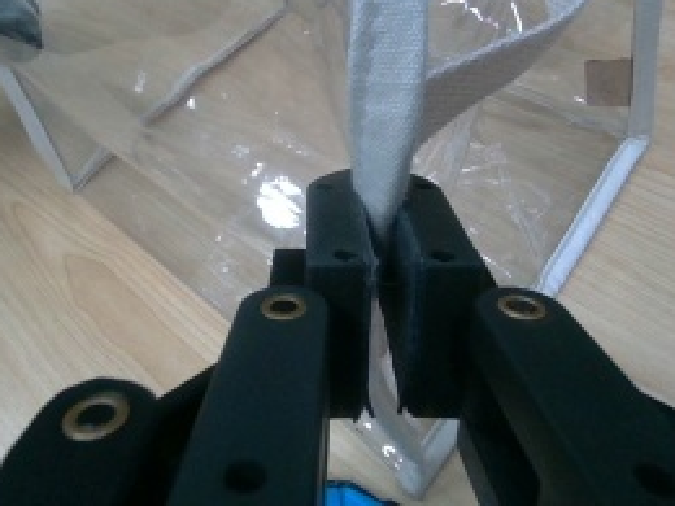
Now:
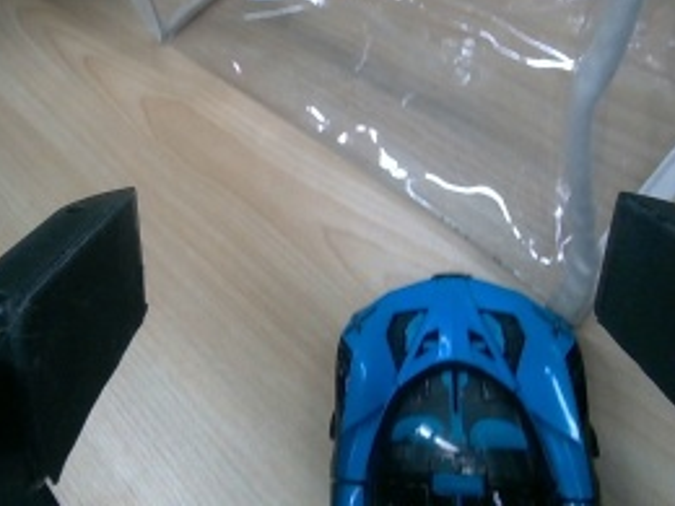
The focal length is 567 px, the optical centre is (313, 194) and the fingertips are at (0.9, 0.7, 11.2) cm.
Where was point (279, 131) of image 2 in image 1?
[184, 298]
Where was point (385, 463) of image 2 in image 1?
out of view
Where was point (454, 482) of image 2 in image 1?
out of view
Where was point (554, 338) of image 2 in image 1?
out of view
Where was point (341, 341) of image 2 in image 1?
out of view
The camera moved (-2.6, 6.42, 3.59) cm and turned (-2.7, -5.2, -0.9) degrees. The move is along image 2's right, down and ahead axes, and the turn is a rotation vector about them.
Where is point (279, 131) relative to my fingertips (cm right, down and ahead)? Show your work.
Match in image 1: (184, 298)
Lens distortion: small
Corrected for the turn = (184, 298) rotated by (2.7, 5.2, 0.9) degrees = (237, 268)
Shift in y = 268 − 131 = 137 px
Pixels from centre = 268 − 194 = 74 px
Depth = (focal length × move down − pixels from centre × move ahead) ÷ shift = (567 × 6.42 − 74 × 3.59) ÷ 137 = (3640.14 − 265.66) ÷ 137 = 3374.48 ÷ 137 = 24.6 cm
Right of the camera = (x − centre x) × depth ÷ focal length = (279 − 313) × 24.6 ÷ 567 = -1.5 cm
Down from the camera = (y − centre y) × depth ÷ focal length = (131 − 194) × 24.6 ÷ 567 = -2.7 cm
From the fingertips = (right, down, depth) − fingertips = (-1.5, -2.7, 24.6) − (0.9, 0.7, 11.2) = (-2.4, -3.4, 13.4) cm
Would closing now pinch that exact spot? no
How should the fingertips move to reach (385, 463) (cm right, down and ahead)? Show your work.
Match in image 1: out of view, so can't triangulate
Depth by eye ≈ 14.3 cm
Right of the camera = (x − centre x) × depth ÷ focal length = (385 − 313) × 14.3 ÷ 567 = 1.8 cm
Down from the camera = (y − centre y) × depth ÷ focal length = (463 − 194) × 14.3 ÷ 567 = 6.8 cm
From the fingertips = (right, down, depth) − fingertips = (1.8, 6.8, 14.3) − (0.9, 0.7, 11.2) = (0.9, 6.1, 3.1) cm
Would closing now pinch that exact spot? no
